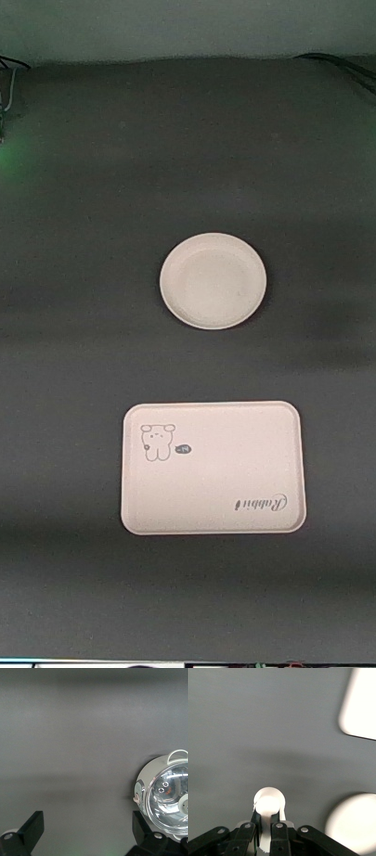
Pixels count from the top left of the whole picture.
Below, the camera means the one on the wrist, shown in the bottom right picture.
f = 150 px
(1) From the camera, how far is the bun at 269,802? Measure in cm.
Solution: 13.9 centimetres
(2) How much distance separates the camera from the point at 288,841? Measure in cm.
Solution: 9.2 centimetres
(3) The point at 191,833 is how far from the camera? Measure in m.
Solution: 0.372 metres
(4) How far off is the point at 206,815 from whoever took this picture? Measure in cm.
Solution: 36.3 centimetres
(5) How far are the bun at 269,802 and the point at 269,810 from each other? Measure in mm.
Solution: 7 millimetres
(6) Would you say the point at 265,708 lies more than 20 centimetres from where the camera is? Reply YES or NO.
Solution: YES
